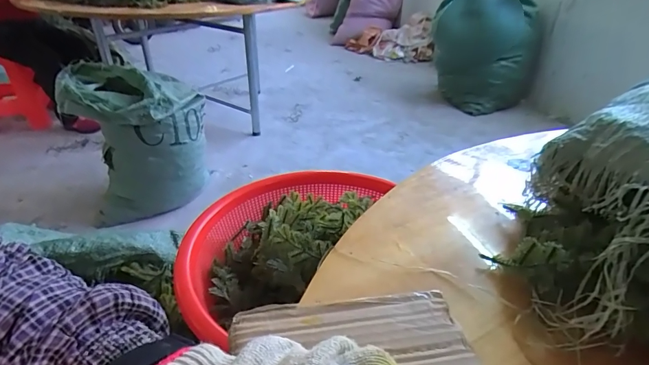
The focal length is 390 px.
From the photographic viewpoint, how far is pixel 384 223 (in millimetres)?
419

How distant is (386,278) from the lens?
0.350m

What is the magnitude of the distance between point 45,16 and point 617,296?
288.4 centimetres

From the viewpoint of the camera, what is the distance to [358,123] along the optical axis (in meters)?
2.328

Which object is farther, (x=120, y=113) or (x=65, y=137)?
(x=65, y=137)

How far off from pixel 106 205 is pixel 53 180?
67.8 cm

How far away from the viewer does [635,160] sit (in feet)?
1.023

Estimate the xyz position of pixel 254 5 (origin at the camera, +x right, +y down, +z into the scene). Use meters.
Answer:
(-0.273, -0.694, 1.538)

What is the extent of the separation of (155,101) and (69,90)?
253 mm

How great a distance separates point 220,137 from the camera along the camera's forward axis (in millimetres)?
2159

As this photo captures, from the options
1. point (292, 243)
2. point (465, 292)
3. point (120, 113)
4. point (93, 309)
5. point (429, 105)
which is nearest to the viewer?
point (93, 309)

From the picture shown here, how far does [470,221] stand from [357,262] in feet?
0.467

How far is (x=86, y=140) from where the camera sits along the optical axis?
1989mm

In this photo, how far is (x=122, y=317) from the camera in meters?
0.263

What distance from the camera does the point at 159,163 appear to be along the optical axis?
4.651 ft

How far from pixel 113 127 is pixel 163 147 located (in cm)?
17.2

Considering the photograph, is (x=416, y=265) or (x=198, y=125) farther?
(x=198, y=125)

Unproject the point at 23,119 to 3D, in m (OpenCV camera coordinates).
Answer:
(-1.555, -0.325, 2.024)

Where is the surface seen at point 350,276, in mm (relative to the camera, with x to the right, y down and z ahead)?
(24, 85, 354)

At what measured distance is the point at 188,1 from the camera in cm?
162.1

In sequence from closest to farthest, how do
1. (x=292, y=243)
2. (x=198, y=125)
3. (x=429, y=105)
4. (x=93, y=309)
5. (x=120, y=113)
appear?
(x=93, y=309) → (x=292, y=243) → (x=120, y=113) → (x=198, y=125) → (x=429, y=105)

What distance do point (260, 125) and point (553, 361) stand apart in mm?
2107

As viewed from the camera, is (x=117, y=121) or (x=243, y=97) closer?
(x=117, y=121)
